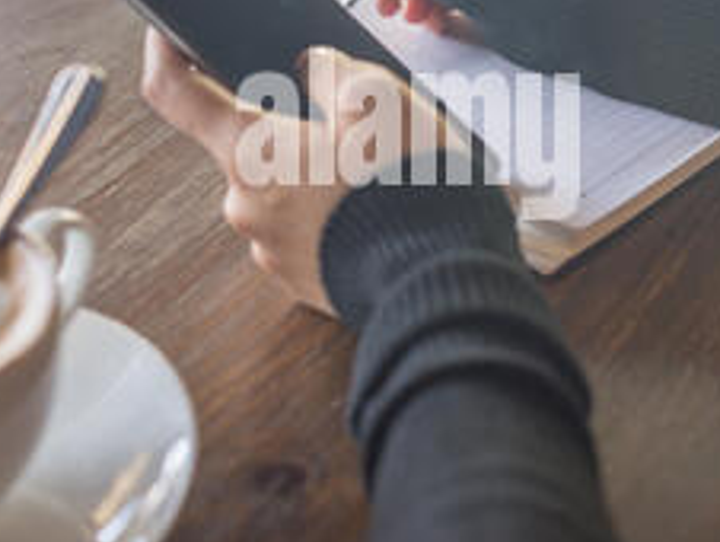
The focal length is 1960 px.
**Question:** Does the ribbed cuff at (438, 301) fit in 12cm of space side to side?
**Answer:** Yes

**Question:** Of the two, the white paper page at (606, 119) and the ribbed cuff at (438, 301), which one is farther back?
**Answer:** The white paper page

